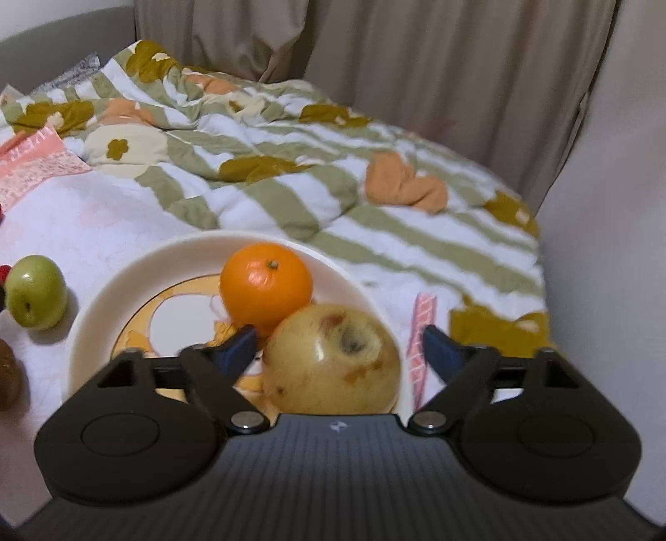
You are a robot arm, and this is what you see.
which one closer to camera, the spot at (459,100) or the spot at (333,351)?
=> It looks like the spot at (333,351) is nearer.
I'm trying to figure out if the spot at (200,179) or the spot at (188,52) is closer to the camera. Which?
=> It looks like the spot at (200,179) is nearer.
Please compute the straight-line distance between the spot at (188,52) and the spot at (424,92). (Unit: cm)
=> About 110.6 centimetres, straight-line.
